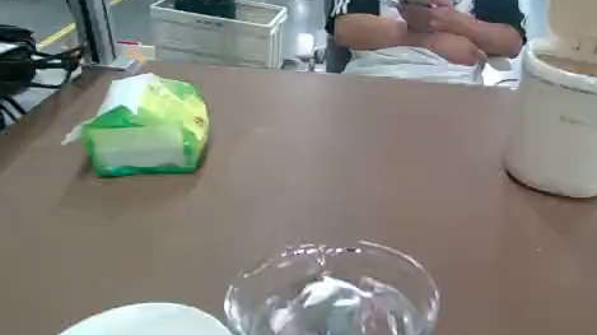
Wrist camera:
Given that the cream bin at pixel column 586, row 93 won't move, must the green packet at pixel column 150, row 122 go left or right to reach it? right
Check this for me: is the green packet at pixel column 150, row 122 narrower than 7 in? yes
